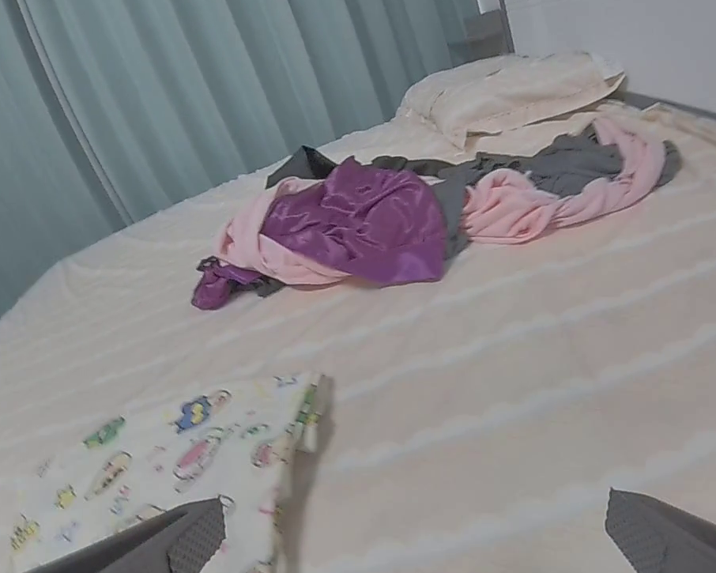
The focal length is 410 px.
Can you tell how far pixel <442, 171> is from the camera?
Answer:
That's 65.1cm.
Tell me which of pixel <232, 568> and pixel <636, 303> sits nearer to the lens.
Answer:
The nearer one is pixel <232, 568>.
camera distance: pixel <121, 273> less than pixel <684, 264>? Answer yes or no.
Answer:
No.
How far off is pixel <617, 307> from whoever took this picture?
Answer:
Depth: 30.7cm.
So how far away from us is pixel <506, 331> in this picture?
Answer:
Roughly 33.5cm.
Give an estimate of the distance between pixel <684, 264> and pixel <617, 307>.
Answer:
Estimated: 9.3cm.
